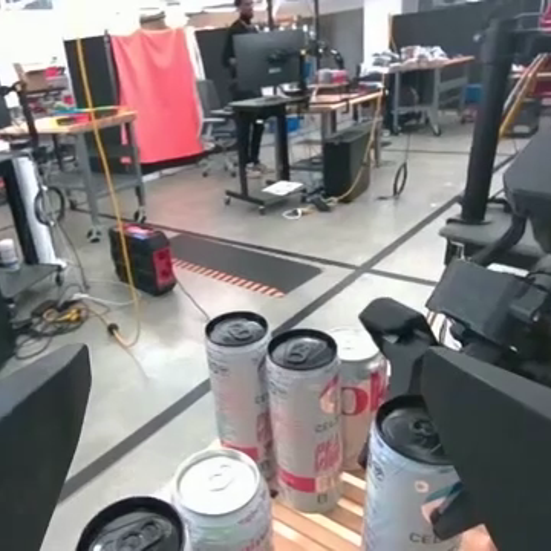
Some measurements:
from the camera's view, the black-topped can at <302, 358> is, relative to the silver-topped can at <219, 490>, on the right.
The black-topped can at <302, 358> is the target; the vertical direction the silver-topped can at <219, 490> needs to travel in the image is up.
